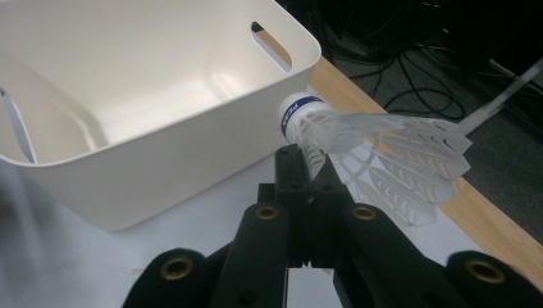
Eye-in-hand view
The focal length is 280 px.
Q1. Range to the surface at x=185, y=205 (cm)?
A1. 31.0cm

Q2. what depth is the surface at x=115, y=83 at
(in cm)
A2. 34.2cm

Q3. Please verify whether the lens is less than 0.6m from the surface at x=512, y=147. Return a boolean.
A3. False

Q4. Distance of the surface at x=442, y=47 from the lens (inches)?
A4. 69.0in

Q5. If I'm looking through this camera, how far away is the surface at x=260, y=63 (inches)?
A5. 14.0in

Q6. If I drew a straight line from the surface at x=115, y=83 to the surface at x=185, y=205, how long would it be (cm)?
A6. 17.7cm

